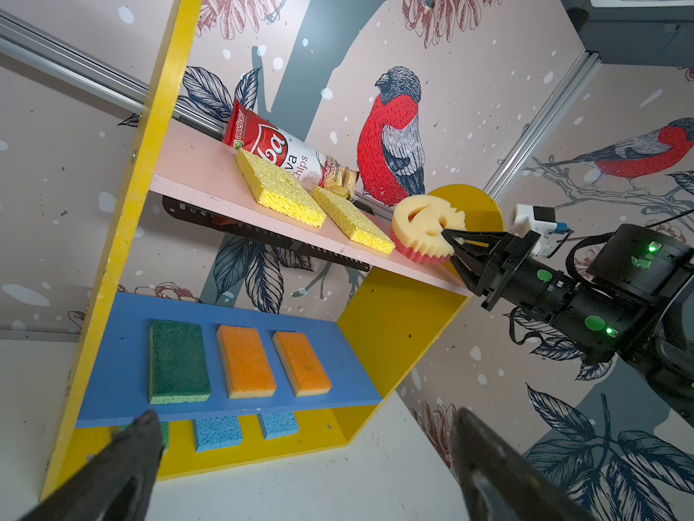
Swinging the camera left or right: which one points it more away from the blue sponge at <217, 433>?
right

Sweeping your gaze from the left side of the picture, which of the pink underside at <414, 255> or the blue sponge at <217, 433> would you notice earlier?
the blue sponge

If the green sponge at <180, 384> and the pink underside at <414, 255> got mixed up and traded places, where would the pink underside at <414, 255> sit relative to the green sponge at <180, 384> afterward, right or left?
left

